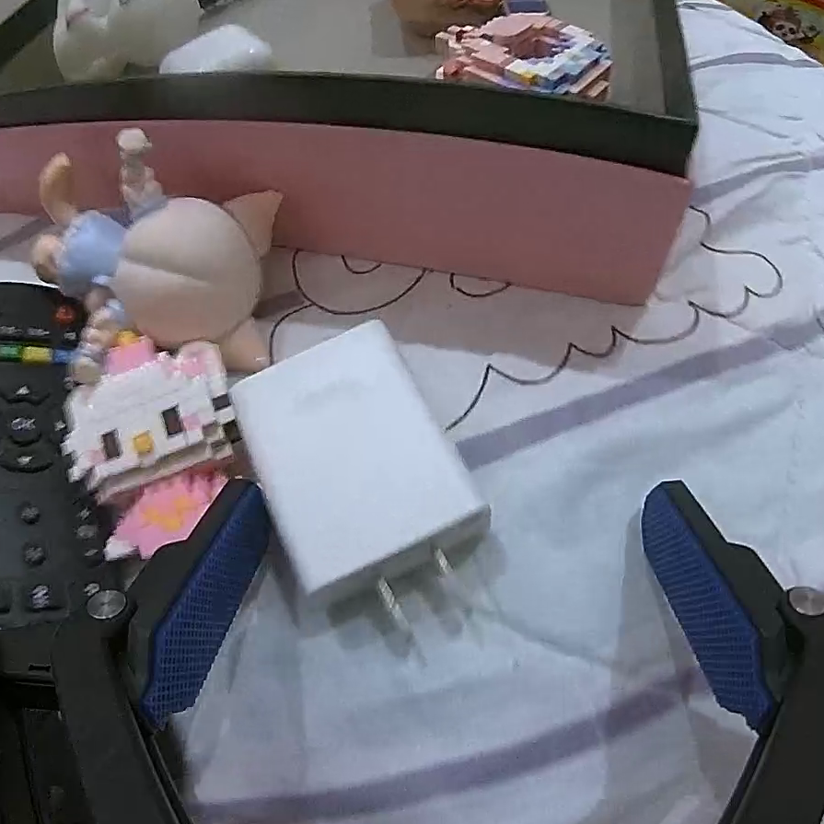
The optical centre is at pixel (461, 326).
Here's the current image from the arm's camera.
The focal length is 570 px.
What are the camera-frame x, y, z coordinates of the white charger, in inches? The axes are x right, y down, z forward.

-0.6, 1.1, 4.1

